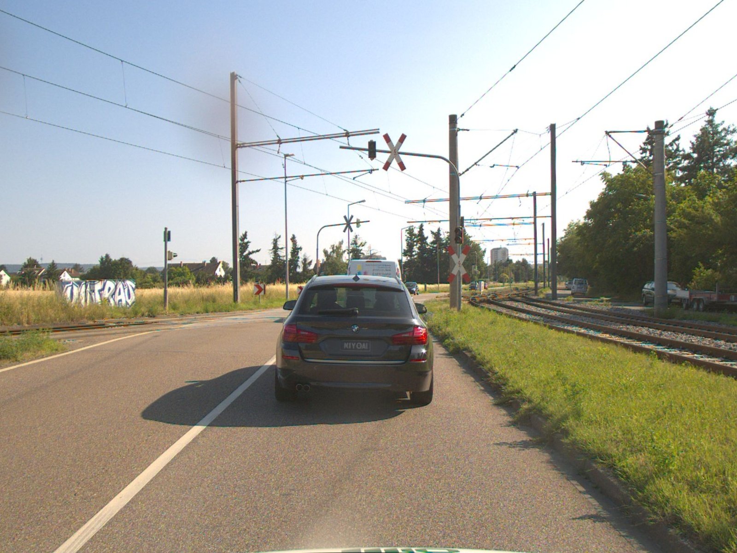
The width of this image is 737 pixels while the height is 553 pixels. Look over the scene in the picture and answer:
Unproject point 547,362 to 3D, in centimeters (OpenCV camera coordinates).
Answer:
(250, 114, 1040)

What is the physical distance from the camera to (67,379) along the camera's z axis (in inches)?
406

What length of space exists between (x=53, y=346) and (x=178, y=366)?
3471 mm

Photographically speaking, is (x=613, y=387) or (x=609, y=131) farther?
(x=609, y=131)

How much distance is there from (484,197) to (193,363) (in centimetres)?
4670

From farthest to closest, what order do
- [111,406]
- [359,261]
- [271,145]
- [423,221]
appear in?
[423,221] → [271,145] → [359,261] → [111,406]

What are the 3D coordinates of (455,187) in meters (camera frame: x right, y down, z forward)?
(3.44, -3.35, 29.44)

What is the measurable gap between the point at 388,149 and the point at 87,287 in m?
12.5

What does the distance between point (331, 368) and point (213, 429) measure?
1359 millimetres

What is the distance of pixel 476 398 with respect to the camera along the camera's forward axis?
9232 millimetres

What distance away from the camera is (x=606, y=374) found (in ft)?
28.7

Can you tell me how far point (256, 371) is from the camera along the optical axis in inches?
452

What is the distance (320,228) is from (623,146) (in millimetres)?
29916

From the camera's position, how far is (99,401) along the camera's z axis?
880 cm

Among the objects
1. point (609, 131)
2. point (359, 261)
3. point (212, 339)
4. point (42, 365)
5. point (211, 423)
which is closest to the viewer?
point (211, 423)

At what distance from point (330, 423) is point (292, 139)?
27737mm

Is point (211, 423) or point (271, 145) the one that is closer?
point (211, 423)

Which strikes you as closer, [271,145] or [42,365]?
[42,365]

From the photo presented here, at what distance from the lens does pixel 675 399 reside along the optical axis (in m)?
6.58

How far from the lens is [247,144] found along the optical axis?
35.2 metres

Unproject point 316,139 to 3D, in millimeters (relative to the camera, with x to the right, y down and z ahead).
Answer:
(-2361, -5909, 33718)

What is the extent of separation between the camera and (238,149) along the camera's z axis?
116 feet

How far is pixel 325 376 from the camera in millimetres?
7831
